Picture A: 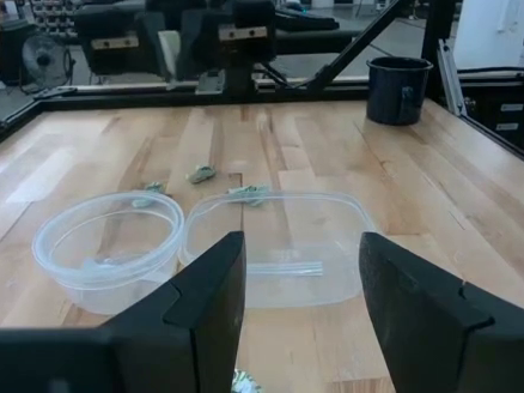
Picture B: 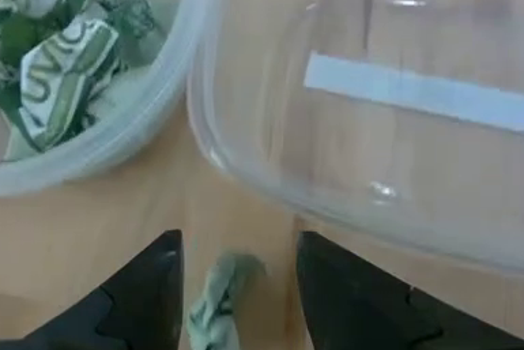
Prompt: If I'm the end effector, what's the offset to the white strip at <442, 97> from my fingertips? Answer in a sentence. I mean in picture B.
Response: In the tool frame, the white strip at <442, 97> is offset from the fingertips by 86 millimeters to the right, 24 millimeters up and 78 millimeters forward.

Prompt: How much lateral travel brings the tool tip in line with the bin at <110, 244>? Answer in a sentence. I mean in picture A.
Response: In the left-right direction, the bin at <110, 244> is displaced from the claw by 176 millimeters to the left.

